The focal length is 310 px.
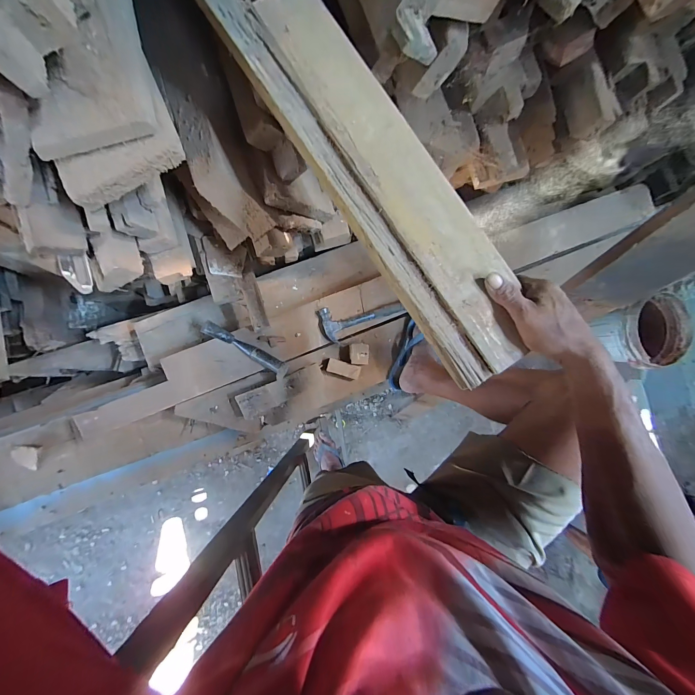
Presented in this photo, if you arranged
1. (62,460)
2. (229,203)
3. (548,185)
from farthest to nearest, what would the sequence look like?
(62,460), (548,185), (229,203)

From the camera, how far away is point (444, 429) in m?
2.25

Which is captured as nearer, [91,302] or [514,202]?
[514,202]

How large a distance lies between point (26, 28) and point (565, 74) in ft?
3.20

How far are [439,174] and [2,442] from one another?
46.73 inches

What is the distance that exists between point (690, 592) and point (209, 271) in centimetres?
85.5

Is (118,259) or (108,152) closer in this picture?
(108,152)

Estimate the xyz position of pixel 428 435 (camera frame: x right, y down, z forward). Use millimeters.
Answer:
(594, 640, 2244)

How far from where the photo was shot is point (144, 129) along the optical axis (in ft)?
1.39

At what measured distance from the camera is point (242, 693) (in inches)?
6.17

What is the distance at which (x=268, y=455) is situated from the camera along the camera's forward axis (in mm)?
2081

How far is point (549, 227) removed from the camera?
96.1 cm

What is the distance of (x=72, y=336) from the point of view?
44.92 inches

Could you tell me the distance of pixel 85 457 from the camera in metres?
0.79

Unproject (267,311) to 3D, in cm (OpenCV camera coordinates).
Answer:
(-23.1, -10.2, 88.5)

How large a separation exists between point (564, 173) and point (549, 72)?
0.22 meters

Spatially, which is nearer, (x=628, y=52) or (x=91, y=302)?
(x=628, y=52)

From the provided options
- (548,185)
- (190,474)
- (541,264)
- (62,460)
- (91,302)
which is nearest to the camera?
(548,185)

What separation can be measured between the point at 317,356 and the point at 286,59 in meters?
0.59

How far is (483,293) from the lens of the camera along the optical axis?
0.37 m

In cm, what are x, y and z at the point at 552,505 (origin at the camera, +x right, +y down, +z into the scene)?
(29.0, 22.4, 43.6)

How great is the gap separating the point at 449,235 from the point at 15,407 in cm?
224.7

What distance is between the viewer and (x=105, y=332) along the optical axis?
91.4 cm
